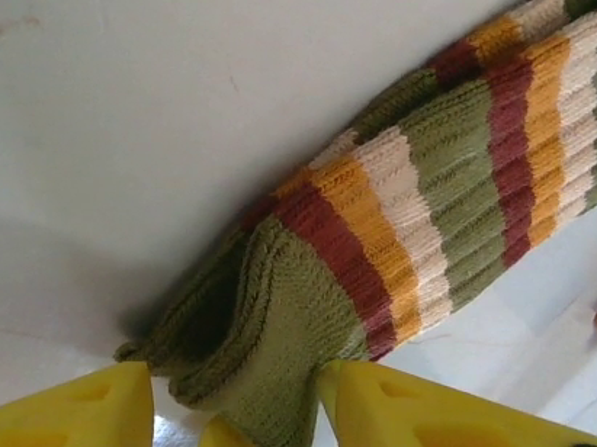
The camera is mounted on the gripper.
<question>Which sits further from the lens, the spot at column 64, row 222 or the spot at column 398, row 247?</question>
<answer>The spot at column 398, row 247</answer>
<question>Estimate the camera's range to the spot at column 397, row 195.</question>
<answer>Approx. 120 mm</answer>
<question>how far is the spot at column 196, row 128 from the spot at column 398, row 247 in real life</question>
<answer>Approx. 58 mm</answer>
